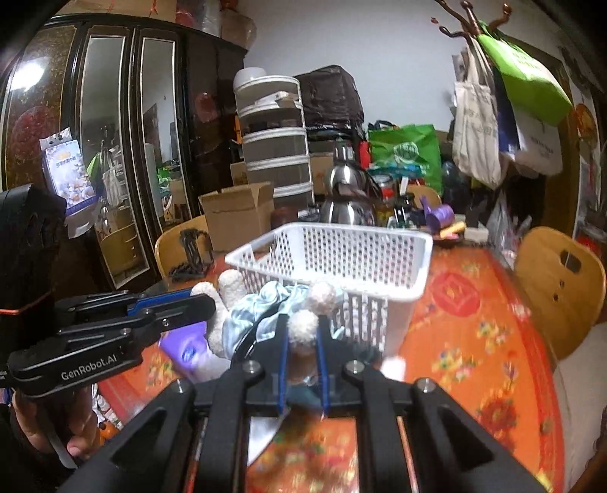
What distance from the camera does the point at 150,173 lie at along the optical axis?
857 mm

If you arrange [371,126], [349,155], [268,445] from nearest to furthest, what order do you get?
1. [268,445]
2. [349,155]
3. [371,126]

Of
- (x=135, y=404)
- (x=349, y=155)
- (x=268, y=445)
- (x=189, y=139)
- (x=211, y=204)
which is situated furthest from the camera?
(x=189, y=139)

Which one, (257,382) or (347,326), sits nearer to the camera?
(257,382)

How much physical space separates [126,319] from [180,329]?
0.710 ft

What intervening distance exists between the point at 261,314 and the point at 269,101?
73.8 cm

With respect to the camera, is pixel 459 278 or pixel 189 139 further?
pixel 189 139

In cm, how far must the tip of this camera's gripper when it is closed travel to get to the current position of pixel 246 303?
4.6

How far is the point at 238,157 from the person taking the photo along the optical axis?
1.34 meters

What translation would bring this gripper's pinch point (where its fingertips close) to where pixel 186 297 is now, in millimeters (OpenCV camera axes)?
(-77, -12, 12)

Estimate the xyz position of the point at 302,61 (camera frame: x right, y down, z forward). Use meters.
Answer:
(0.013, -1.437, 1.232)

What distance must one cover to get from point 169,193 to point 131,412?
6.145ft

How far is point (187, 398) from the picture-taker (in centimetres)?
6.0

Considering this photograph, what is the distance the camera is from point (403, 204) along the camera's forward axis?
71.1 cm

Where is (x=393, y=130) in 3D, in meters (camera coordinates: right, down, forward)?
(0.478, -0.667, 0.998)

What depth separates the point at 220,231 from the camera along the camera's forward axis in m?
0.73

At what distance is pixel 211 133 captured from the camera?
3.879 feet

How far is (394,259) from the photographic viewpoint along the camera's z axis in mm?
418

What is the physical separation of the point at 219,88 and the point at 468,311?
164.6 cm

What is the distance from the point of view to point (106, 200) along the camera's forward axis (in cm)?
108.1

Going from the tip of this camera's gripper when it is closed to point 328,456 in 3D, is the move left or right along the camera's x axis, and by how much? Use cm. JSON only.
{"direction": "right", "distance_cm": 2.9}

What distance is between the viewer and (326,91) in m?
0.98

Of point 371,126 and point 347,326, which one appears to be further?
point 371,126

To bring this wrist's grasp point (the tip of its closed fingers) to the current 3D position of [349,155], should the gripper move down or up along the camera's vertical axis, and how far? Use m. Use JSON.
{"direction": "up", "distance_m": 0.312}

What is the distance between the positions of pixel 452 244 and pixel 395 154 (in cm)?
67.4

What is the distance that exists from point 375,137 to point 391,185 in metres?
0.61

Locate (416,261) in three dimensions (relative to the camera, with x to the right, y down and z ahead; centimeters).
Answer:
(21.1, 0.3, 38.6)
